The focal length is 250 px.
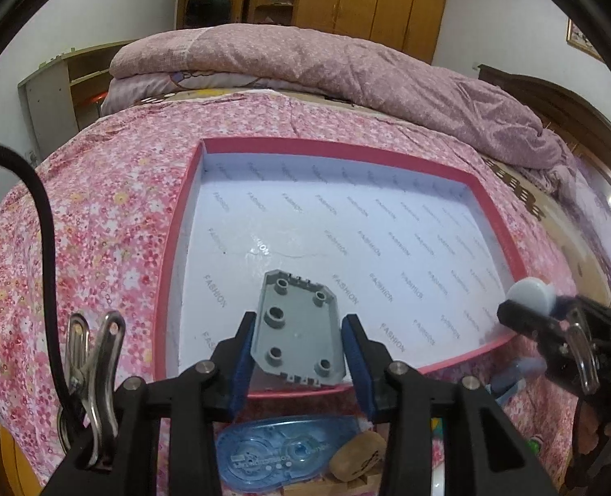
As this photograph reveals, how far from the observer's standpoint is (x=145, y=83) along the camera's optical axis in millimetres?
484

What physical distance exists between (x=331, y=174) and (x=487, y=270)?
17.5cm

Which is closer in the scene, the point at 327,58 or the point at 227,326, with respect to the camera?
the point at 227,326

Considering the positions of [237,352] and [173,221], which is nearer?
[237,352]

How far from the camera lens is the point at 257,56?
19.41 inches

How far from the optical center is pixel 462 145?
455 millimetres

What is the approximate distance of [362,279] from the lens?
0.163 m

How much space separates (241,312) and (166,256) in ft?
0.173

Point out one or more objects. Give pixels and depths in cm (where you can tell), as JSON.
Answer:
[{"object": "wide bed", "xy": [117, 205], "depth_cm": 16.2}, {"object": "low open shelf", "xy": [56, 83]}, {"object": "pink quilt", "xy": [350, 78], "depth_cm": 54.3}, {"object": "plate", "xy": [294, 330], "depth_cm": 11.4}, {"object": "dark carved wooden headboard", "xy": [554, 107]}, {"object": "tray", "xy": [395, 158], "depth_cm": 21.5}]

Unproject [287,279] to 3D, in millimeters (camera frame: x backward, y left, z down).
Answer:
(-136, 10, 17)

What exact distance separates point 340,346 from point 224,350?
5.5cm

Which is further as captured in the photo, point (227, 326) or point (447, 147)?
point (447, 147)

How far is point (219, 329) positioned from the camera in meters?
0.128

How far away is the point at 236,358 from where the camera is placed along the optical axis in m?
0.080

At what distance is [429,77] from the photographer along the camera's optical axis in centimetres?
55.0

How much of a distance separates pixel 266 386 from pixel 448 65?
10.285ft

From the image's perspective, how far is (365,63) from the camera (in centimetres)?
55.0

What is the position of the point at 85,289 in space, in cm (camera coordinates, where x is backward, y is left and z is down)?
(-12.0, 15.0, 2.7)
